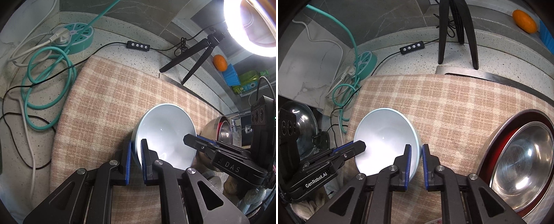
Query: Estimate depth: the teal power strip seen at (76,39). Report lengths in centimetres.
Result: Maybe 17.1 cm.
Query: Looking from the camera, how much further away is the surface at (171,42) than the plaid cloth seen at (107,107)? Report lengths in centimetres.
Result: 10.4 cm farther.
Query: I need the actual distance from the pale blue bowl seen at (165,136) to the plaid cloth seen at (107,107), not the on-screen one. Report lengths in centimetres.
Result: Close to 10.7 cm.
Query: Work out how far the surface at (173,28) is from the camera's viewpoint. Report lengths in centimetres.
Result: Around 25.1 cm.
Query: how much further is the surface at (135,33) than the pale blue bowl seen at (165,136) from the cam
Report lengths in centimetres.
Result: 8.2 cm behind.
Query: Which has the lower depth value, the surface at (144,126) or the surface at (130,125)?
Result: The surface at (144,126) is in front.
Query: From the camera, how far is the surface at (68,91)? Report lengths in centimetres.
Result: About 17.0 cm.
